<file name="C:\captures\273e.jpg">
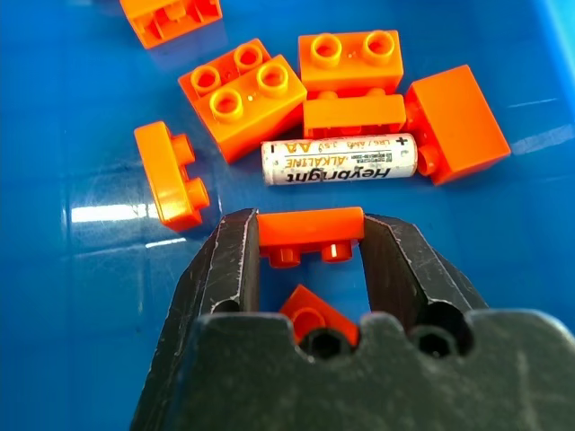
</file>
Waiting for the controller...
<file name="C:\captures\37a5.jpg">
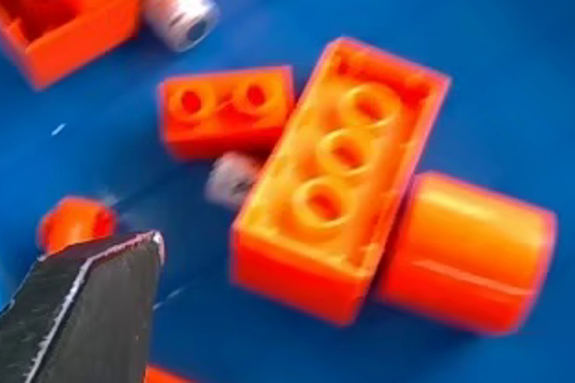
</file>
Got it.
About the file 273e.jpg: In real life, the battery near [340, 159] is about 46 mm long.
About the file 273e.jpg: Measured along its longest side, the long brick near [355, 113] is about 30 mm.
